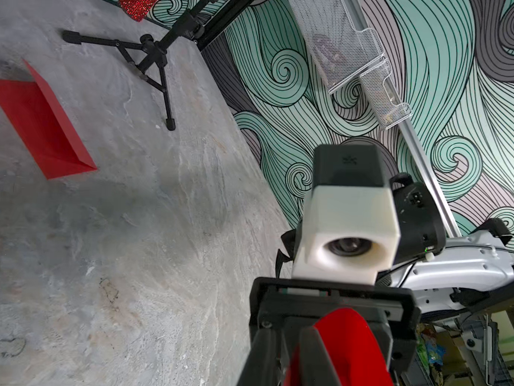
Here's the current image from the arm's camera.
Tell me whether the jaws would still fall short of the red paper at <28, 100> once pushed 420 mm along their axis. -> no
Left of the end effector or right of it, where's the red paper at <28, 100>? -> In this image, the red paper at <28, 100> sits on the gripper's left.
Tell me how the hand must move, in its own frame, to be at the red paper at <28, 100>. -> Measured from the fingertips in the gripper's frame, the red paper at <28, 100> lies 316 mm to the left, 51 mm up and 260 mm forward.
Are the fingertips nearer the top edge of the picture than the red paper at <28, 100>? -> No.
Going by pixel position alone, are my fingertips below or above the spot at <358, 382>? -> The fingertips appear above the spot at <358, 382> in the picture.
